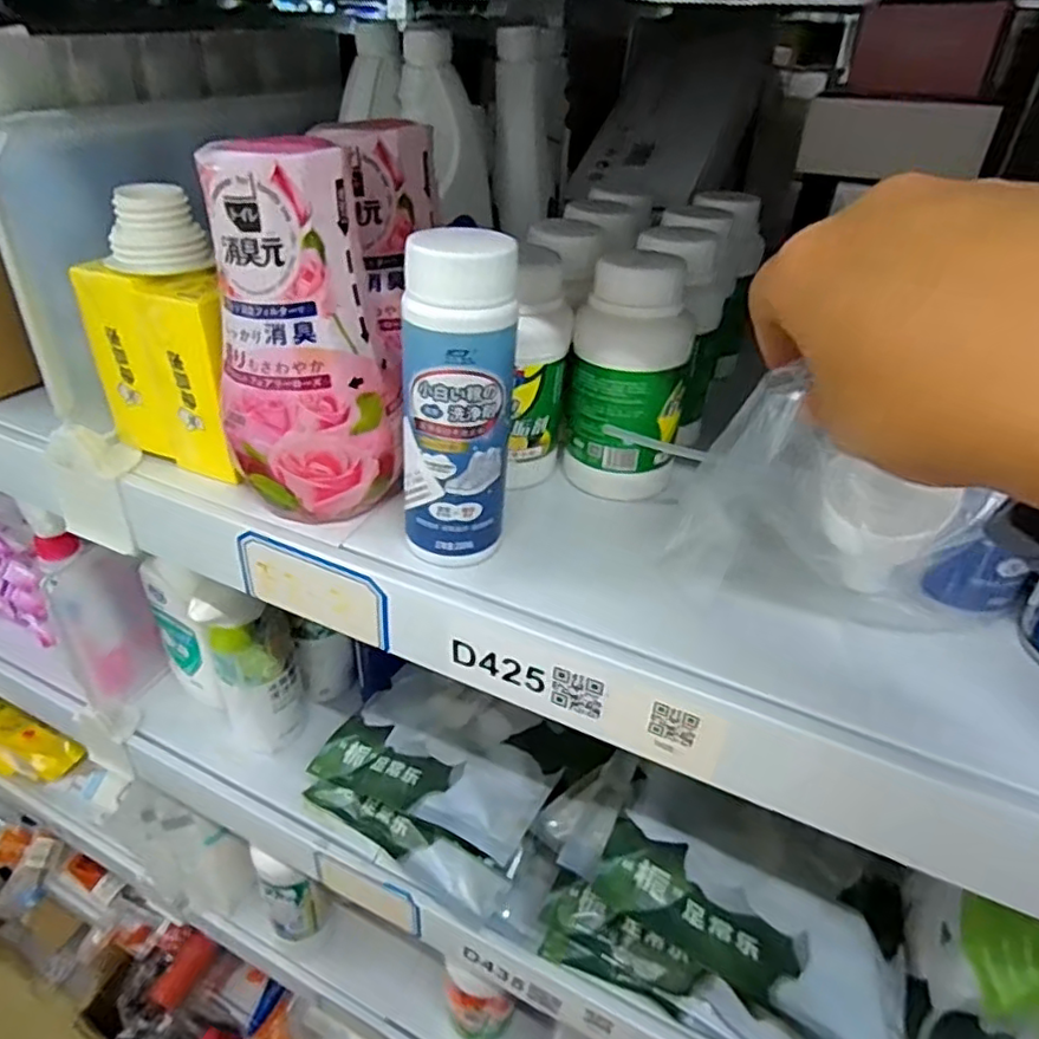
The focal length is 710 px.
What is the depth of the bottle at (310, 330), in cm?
33.6
